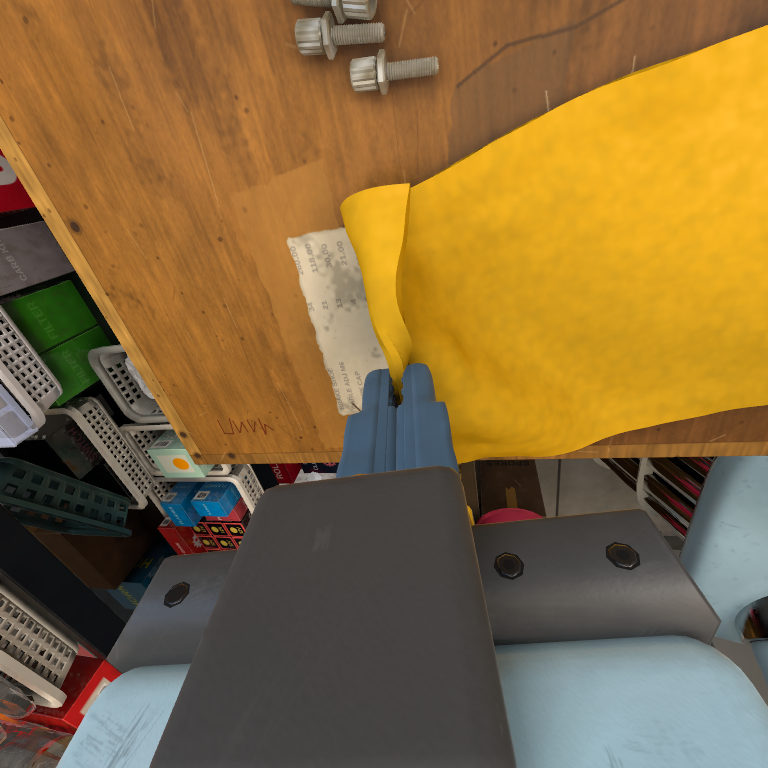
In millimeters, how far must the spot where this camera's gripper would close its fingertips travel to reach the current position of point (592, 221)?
117

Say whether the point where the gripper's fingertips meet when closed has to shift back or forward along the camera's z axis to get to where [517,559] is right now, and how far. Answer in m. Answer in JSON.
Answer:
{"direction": "back", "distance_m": 0.095}

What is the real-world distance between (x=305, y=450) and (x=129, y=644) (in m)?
0.23

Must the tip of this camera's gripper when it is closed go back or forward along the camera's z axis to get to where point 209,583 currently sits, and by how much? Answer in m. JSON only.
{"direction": "back", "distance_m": 0.087}

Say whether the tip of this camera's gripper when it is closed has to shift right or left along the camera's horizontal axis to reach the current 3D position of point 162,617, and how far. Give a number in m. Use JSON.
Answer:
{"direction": "left", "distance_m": 0.047}

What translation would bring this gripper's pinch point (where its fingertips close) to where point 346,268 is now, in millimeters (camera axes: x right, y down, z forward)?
(-28, -68, 49)

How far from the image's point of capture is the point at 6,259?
317mm

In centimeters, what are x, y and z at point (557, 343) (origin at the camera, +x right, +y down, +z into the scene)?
(9.4, -2.2, 20.4)

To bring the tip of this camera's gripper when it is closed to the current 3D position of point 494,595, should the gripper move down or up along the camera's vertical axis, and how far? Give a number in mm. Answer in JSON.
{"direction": "down", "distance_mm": 29}

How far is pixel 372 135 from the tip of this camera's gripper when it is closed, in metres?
0.12

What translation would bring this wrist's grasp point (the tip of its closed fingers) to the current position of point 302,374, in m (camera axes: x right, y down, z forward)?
(-0.063, -0.011, 0.095)

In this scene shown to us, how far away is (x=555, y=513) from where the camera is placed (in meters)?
1.28

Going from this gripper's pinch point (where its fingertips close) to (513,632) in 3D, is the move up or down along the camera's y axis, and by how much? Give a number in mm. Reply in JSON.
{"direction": "down", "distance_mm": 31}

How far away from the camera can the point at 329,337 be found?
233mm

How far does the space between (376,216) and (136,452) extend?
0.45 metres

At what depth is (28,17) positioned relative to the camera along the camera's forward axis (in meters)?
0.17

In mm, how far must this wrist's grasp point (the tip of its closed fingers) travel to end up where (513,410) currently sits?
66

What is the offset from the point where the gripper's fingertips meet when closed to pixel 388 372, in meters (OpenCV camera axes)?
(-0.006, -0.009, -0.010)

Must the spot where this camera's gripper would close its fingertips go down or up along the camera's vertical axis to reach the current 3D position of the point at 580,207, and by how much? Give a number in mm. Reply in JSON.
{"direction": "up", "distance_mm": 83}

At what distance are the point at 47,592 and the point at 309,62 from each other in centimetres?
35.6
